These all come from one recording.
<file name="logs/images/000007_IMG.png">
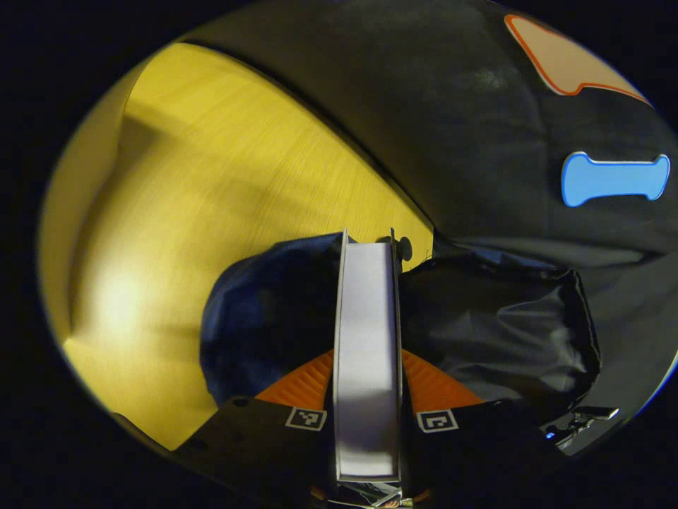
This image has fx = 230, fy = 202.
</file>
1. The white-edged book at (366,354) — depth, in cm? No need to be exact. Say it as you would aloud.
Eleven centimetres
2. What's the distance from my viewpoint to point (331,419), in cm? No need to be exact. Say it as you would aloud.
Seven centimetres
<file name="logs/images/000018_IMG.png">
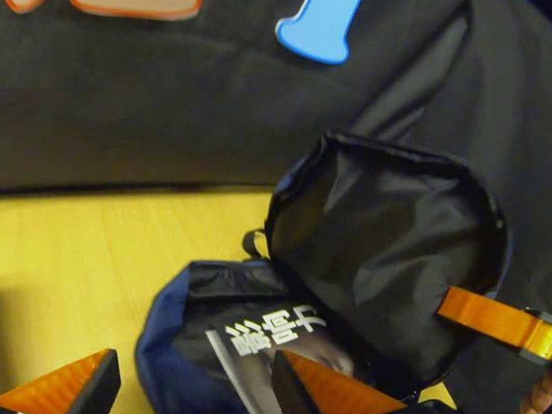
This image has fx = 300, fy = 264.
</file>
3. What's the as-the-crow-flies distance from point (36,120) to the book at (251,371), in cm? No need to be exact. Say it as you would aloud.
Forty-one centimetres
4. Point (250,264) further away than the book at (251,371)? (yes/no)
Yes
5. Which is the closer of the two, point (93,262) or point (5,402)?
Point (5,402)
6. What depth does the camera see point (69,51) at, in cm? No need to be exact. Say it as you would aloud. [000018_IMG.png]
Twenty-one centimetres
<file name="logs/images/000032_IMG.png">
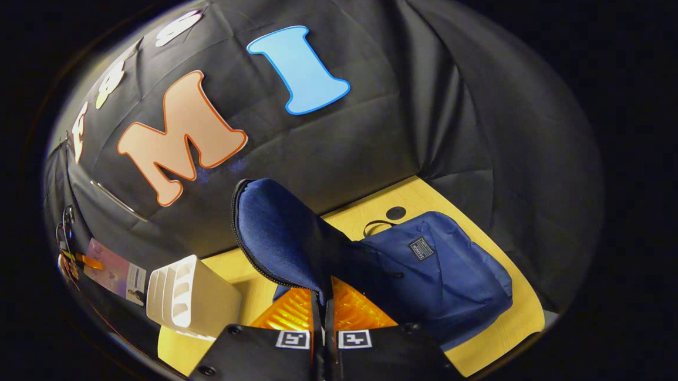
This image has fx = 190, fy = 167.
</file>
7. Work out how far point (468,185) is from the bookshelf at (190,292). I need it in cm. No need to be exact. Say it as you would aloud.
Eighty-seven centimetres
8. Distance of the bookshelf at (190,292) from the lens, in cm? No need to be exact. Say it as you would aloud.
Twenty-five centimetres
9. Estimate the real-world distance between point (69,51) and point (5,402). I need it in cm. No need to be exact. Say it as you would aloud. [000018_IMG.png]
Thirty-four centimetres
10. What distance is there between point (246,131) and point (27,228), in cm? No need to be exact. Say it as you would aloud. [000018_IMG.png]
Thirty-seven centimetres
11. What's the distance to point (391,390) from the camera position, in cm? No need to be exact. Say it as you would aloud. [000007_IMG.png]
Nine centimetres
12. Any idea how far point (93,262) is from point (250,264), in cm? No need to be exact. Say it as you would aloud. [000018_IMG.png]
Twenty centimetres
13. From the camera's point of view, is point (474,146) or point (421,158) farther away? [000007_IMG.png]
Point (421,158)
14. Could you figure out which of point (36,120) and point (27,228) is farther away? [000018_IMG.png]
Point (27,228)
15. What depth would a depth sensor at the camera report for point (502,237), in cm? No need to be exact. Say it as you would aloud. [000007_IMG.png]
Forty-five centimetres
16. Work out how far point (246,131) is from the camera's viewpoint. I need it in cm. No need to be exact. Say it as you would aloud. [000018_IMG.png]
Forty-six centimetres
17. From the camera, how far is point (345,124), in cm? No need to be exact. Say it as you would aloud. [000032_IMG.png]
Forty-two centimetres
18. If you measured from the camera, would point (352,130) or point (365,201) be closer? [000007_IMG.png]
Point (352,130)
